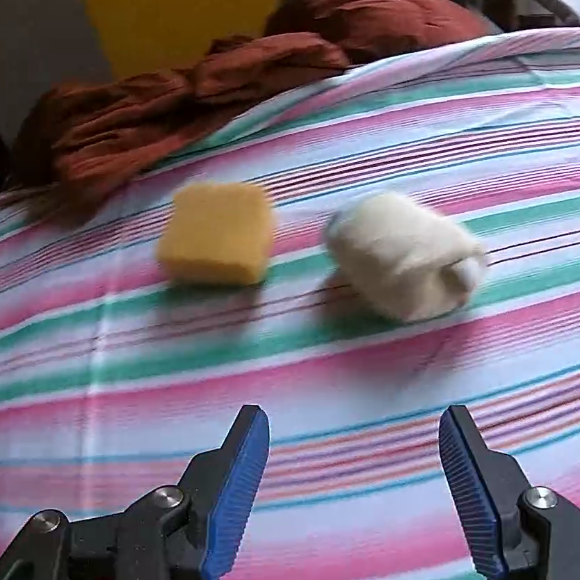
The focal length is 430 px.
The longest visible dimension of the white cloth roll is 0.08 m.
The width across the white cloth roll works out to 0.06 m.
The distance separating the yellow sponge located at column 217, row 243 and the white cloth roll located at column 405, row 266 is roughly 0.10 m.
